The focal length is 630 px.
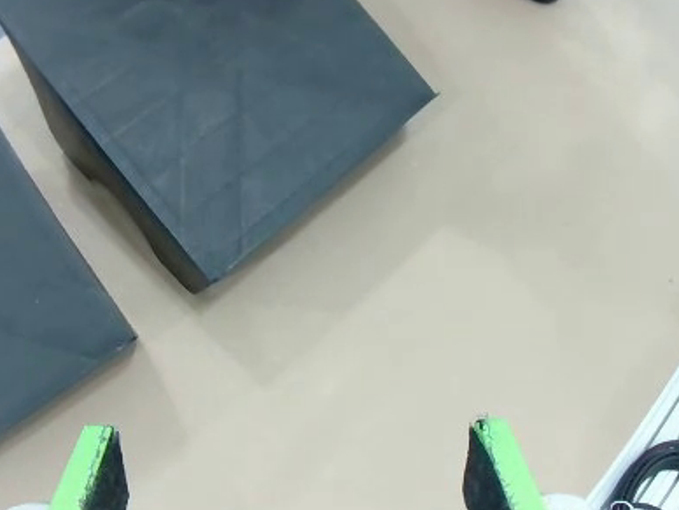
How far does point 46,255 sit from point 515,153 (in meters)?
0.372

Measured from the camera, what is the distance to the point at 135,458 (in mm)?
386

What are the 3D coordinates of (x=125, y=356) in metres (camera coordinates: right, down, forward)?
(-0.144, 0.069, 0.406)

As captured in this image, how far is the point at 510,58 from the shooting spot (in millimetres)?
548

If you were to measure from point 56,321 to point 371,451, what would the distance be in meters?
0.222

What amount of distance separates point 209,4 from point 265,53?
0.051 m

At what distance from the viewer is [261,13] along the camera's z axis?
409 mm

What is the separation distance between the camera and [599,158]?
1.741ft

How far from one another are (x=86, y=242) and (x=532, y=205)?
34.8 cm

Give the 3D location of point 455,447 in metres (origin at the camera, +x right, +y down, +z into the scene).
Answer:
(0.083, 0.134, 0.427)

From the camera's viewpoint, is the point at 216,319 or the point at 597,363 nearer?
the point at 216,319

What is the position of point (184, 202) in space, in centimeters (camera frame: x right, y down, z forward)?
(-9.3, -3.2, 37.4)

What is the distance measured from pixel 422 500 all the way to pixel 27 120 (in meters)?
0.410

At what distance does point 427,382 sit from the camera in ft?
1.438

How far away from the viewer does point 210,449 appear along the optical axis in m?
0.397

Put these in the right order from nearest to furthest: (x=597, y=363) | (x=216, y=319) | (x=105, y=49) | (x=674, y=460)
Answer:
(x=105, y=49) < (x=216, y=319) < (x=597, y=363) < (x=674, y=460)

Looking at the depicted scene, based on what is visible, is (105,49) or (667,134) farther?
(667,134)

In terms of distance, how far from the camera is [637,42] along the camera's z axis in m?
0.593

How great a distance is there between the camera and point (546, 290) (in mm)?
479

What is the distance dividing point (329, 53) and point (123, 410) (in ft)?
0.920

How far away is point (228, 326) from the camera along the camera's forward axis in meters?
0.426

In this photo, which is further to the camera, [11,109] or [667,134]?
[667,134]

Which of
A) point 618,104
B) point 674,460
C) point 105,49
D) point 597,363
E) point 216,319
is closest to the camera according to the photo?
point 105,49
